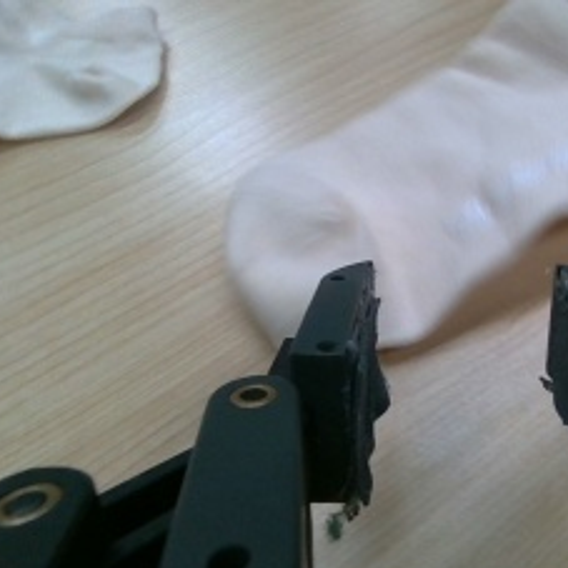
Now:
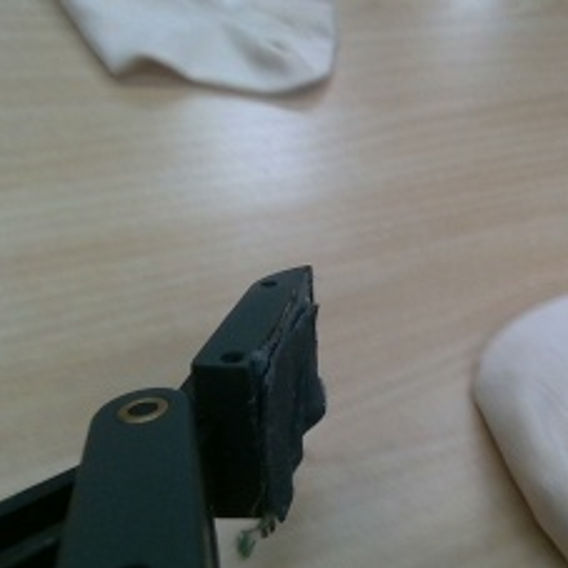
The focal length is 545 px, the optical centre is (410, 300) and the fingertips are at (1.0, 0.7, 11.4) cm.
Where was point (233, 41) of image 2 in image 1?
[49, 81]
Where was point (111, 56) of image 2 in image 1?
out of view
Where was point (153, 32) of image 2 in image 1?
out of view
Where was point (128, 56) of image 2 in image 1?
out of view
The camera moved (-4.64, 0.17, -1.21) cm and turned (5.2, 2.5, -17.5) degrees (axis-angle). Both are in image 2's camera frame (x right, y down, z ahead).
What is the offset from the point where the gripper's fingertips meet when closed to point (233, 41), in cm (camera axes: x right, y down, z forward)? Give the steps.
Same point in image 1: (49, 81)
Lens distortion: small
With the camera's turn undone = (49, 81) rotated by (-5.2, -2.5, 17.5) degrees = (105, 32)
Parallax in x = 105 - 233 = -128 px
Pixels from centre = 105 - 410 = -305 px
Depth = (focal length × move right - pixels from centre × move ahead) / parallax = (545 × (-4.64) - (-305) × (-1.21)) / (-128) = (-2528.8 - 369.05) / (-128) = -2897.85 / (-128) = 22.6 cm
Right of the camera = (x - centre x) × depth / focal length = (233 - 410) × 22.6 / 545 = -7.3 cm
Down from the camera = (y - centre y) × depth / focal length = (41 - 300) × 22.6 / 545 = -10.7 cm
From the fingertips = (right, down, depth) - fingertips = (-7.3, -10.7, 22.6) - (1.0, 0.7, 11.4) = (-8.3, -11.4, 11.2) cm
Between the fingers? no
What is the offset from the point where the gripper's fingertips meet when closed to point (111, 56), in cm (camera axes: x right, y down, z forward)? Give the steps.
Same point in image 1: out of view, so can't triangulate
Estimated depth ≈ 19.9 cm
Right of the camera ≈ -11.1 cm
Down from the camera ≈ -9.0 cm
From the fingertips = (right, down, depth) - fingertips = (-11.1, -9.0, 19.9) - (1.0, 0.7, 11.4) = (-12.1, -9.7, 8.5) cm
Between the fingers? no
